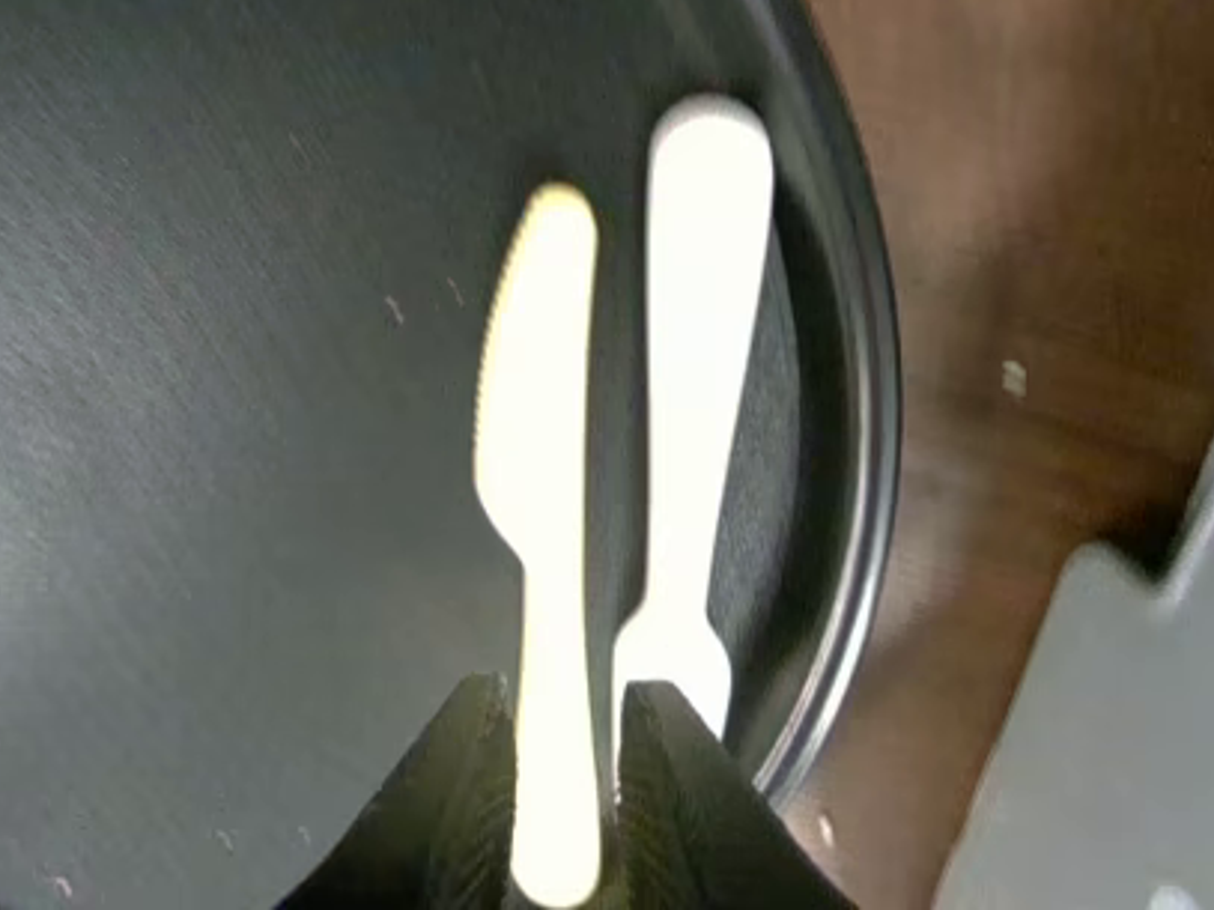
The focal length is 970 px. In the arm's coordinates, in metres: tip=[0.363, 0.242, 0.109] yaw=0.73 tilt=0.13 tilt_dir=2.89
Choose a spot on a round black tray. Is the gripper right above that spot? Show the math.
Round black tray: at (105, 114)
Spot straight below the gripper: (606, 376)
Error right in the image ≈ -0.100 m
Error up in the image ≈ 0.050 m
Image right, in the arm's axes = (cos(yaw), sin(yaw)) = (cos(0.73), sin(0.73)) = (0.745, 0.667)
Image up, in the arm's axes = (-sin(yaw), cos(yaw)) = (-0.667, 0.745)
Move = error right · image right + error up · image up = -0.100 · (0.745, 0.667) + 0.050 · (-0.667, 0.745) = (-0.108, -0.029) m
Target = tip + move = (0.363, 0.242) + (-0.108, -0.029) = (0.255, 0.213) m
Length of the move = √((-0.108)² + (-0.029)²) = 0.112 m
Lined up (within 0.02 m)? 0.112 ≥ 0.02, so no
